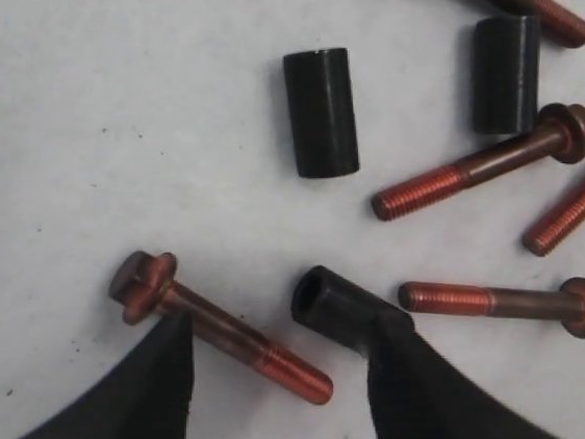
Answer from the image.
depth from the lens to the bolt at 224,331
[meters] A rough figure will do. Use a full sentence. From where the picture was taken, the bolt at 224,331 is about 0.14 m away.
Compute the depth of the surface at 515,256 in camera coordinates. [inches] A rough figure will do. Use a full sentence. The surface at 515,256 appears at a camera distance of 7 in.
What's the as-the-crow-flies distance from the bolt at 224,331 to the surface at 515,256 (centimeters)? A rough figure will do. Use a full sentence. The vector from the bolt at 224,331 to the surface at 515,256 has a length of 10 cm.
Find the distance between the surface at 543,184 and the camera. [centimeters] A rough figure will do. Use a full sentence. Measured from the camera, the surface at 543,184 is 18 cm away.
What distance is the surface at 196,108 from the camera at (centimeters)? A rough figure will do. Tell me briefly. The depth of the surface at 196,108 is 14 cm.
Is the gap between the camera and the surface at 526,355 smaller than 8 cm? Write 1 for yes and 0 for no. 0
